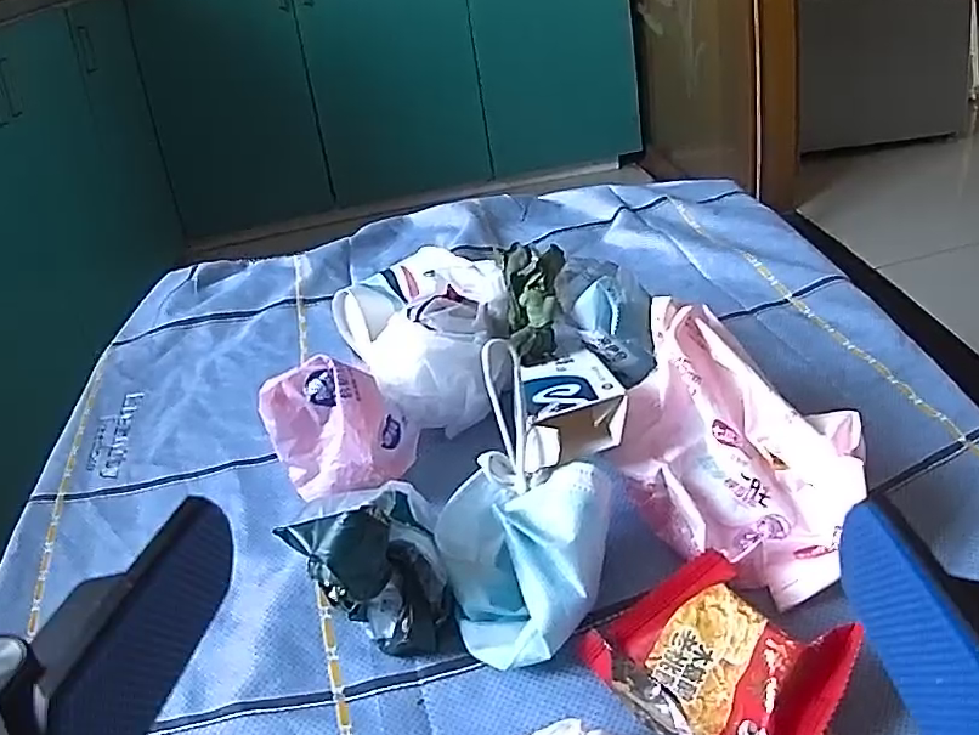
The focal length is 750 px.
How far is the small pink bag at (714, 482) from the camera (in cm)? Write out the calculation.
True span ~ 7.6 cm
Endpoints: (671, 545), (777, 393)
Span in pixels = sqrt((777 - 671)**2 + (545 - 393)**2) = 185 px
Distance from the camera = focal length * true span / span in pixels = 750 * 7.6 / 185 = 30.8 cm
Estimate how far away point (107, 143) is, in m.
1.369
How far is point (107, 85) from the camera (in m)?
1.398
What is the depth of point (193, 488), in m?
0.368
